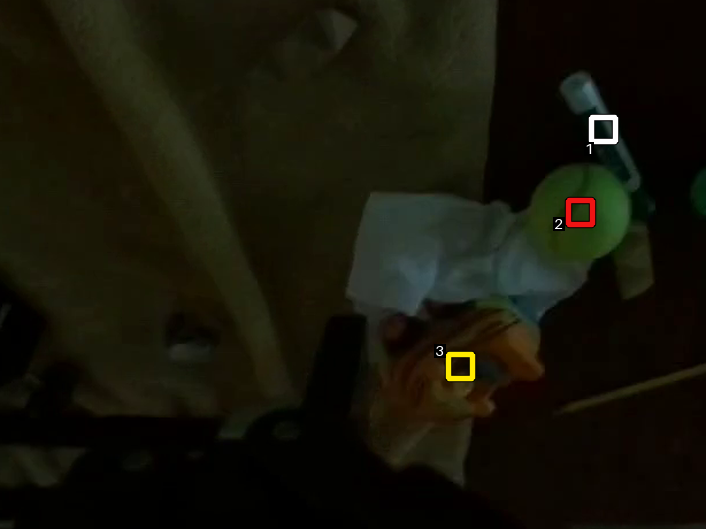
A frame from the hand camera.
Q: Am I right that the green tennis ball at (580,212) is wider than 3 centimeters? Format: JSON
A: {"value": true}
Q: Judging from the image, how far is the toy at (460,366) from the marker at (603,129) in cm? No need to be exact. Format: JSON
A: {"value_cm": 20}
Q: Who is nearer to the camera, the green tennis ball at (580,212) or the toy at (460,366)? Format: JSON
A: {"value": "green tennis ball"}
